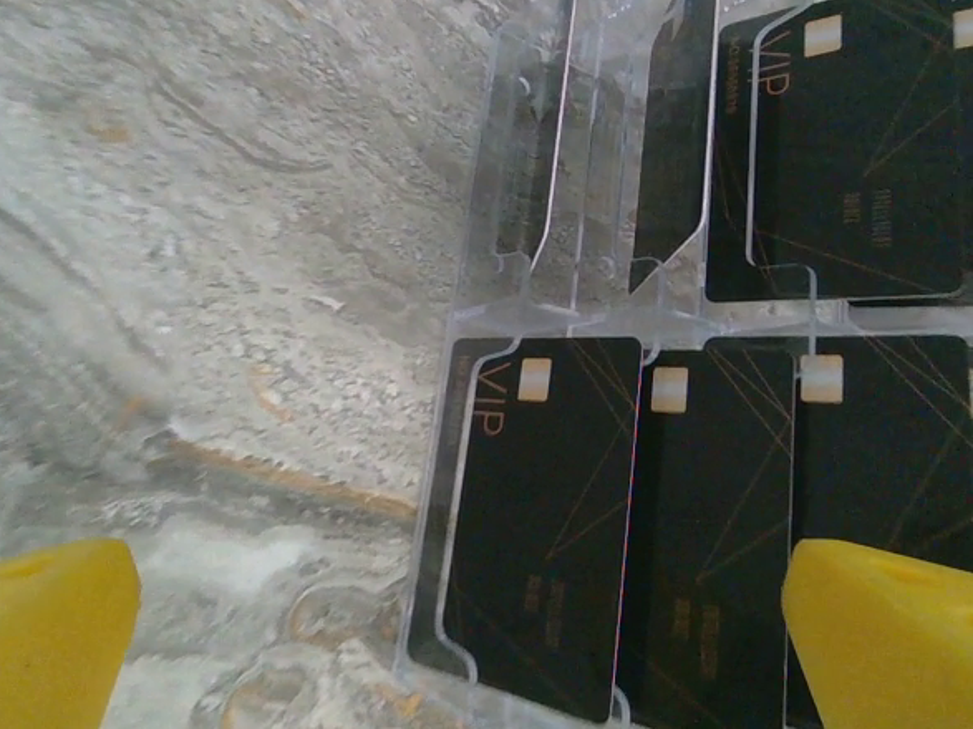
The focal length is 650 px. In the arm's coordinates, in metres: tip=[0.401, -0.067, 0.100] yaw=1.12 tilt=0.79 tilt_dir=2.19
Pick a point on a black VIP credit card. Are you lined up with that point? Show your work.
Black VIP credit card: pixel (701, 633)
Going straight down, the gripper lands at: (320, 535)
Gap right in the picture ≈ 0.069 m
Gap up in the picture ≈ -0.019 m
Picture right, in the arm's axes = (cos(yaw), sin(yaw)) = (cos(1.12), sin(1.12)) = (0.436, 0.900)
Picture up, in the arm's axes = (-sin(yaw), cos(yaw)) = (-0.900, 0.436)
Move = gap right * picture right + gap up * picture up = 0.069 * (0.436, 0.900) + (-0.019) * (-0.900, 0.436) = (0.047, 0.054) m
Goal = tip + move = (0.401, -0.067) + (0.047, 0.054) = (0.448, -0.013) m
Length of the move = sqrt(0.047^2 + 0.054^2) = 0.072 m
Lined up (within 0.02 m)? 0.072 >= 0.02, so no
